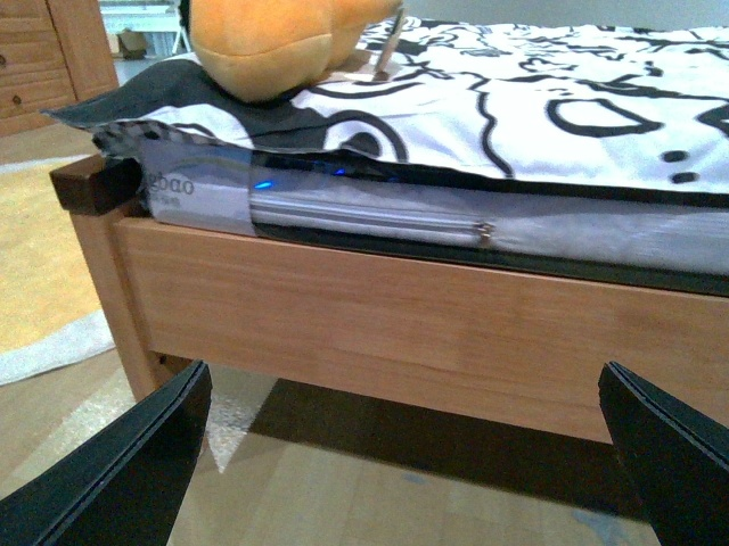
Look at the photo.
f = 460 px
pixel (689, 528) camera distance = 76 mm
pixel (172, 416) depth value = 81 mm
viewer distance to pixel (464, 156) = 324 mm
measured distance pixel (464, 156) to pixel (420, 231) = 65 mm
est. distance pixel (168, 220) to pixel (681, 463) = 422 mm
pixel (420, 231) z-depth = 354 mm
